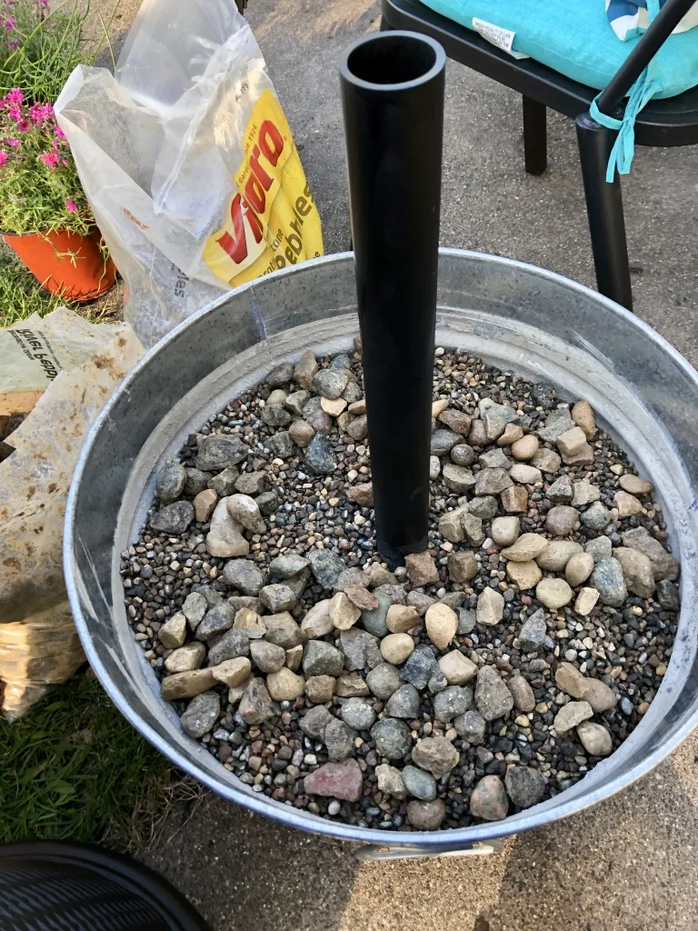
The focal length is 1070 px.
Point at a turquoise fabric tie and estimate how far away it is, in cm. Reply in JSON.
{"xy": [625, 124], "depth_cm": 93.2}
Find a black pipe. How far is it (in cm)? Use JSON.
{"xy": [395, 263], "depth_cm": 64.5}
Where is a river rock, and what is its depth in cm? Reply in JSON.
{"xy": [336, 781], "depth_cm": 81.0}
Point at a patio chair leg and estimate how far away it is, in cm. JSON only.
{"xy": [605, 210], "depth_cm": 99.6}
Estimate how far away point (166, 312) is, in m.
1.137
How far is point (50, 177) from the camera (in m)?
1.183
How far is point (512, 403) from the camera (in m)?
0.996
